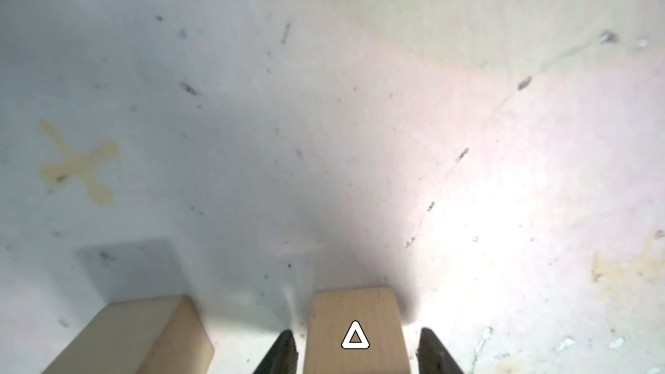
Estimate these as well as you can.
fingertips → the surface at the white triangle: 0.8 inches.
